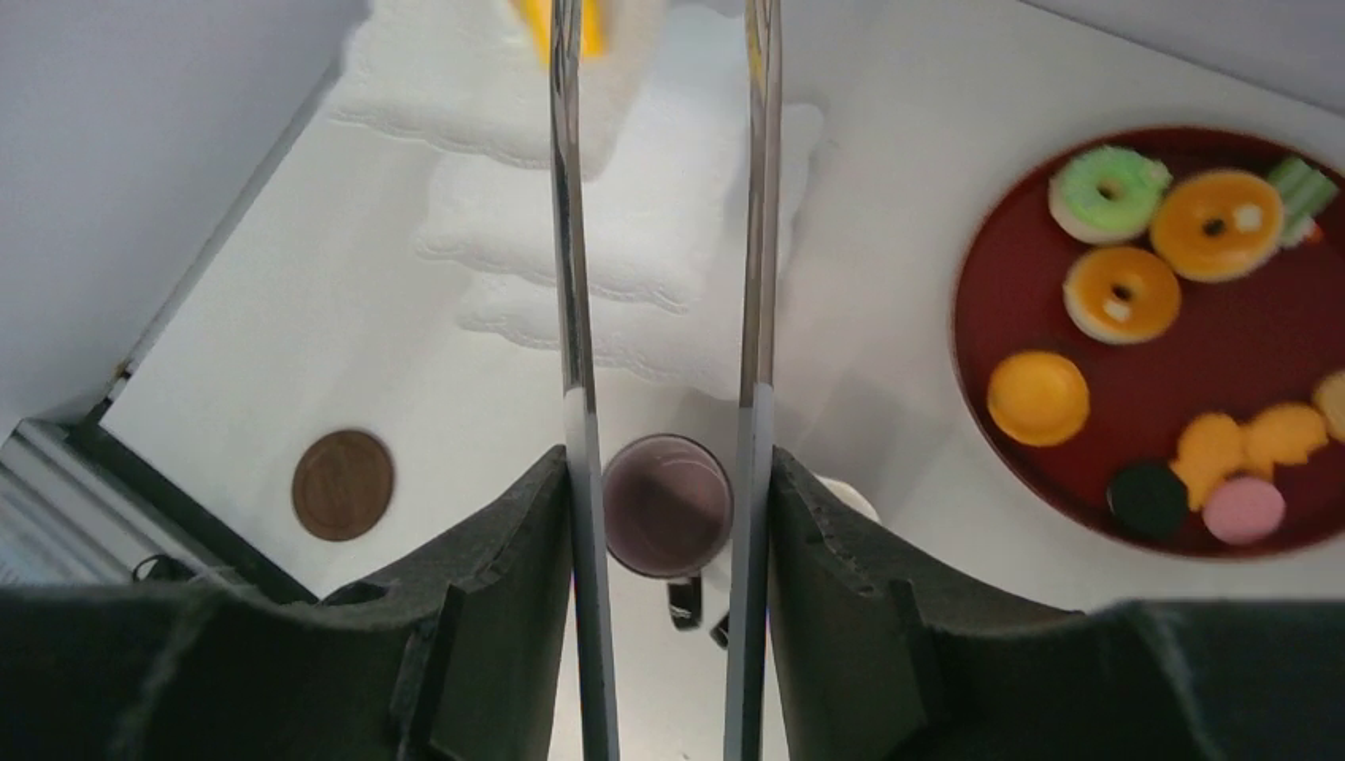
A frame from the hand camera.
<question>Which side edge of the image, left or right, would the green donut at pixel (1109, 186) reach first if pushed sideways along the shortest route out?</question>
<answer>Right.</answer>
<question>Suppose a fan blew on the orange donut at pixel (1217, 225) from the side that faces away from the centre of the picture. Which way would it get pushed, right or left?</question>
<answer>Left.</answer>
